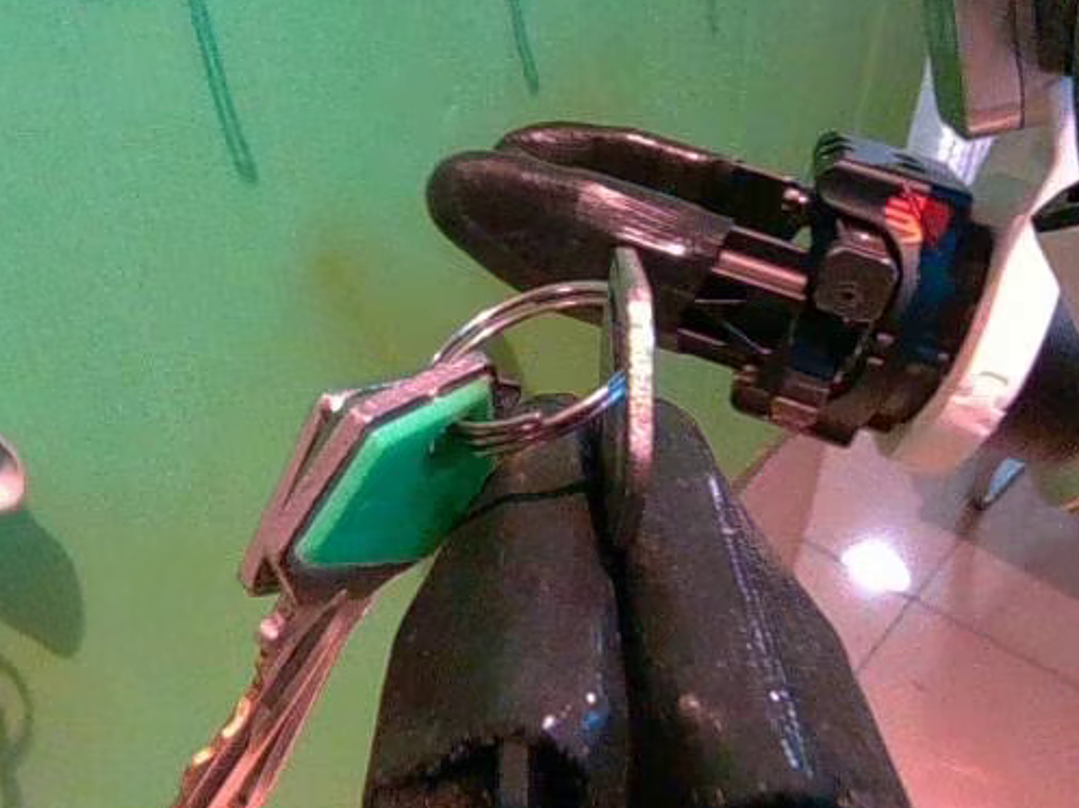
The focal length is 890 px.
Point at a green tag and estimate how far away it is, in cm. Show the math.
Position in the image: (409, 483)
Endpoints: (354, 566), (478, 380)
Size in pixels = √((478 - 354)² + (566 - 380)²) = 224 px
Physical size ≈ 2.1 cm
Depth = focal length · physical size / size in pixels = 890 · 2.1 / 224 = 8.3 cm
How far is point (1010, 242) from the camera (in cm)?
14.9
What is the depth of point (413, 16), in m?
0.23
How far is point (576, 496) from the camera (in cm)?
7.7
